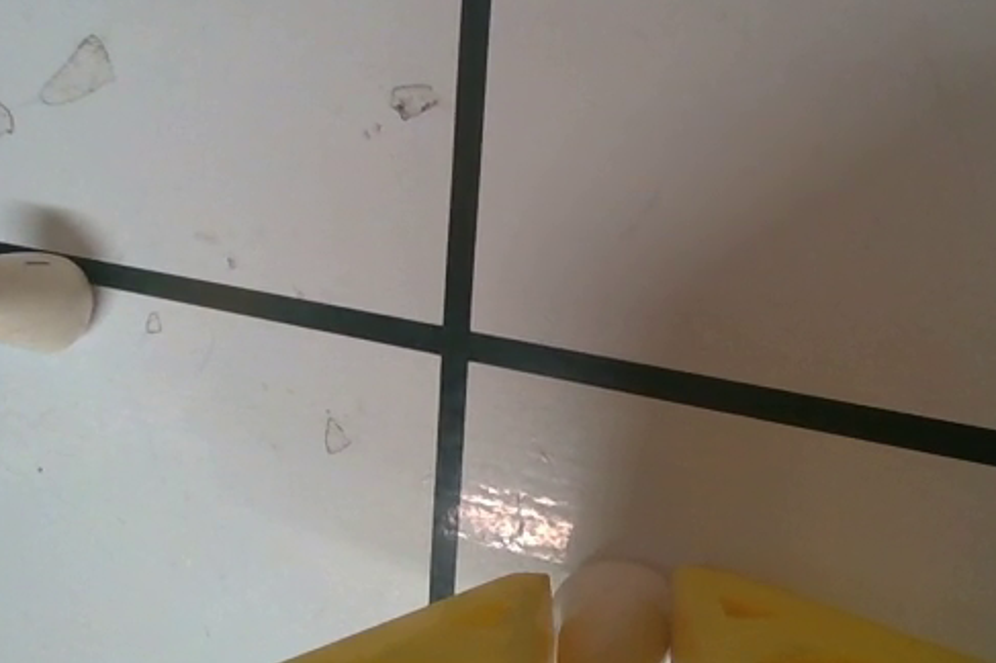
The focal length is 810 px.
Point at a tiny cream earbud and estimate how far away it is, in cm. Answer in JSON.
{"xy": [17, 297], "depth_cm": 11.7}
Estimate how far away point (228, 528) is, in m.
0.12
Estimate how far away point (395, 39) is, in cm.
10.0
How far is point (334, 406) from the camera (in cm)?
11.4
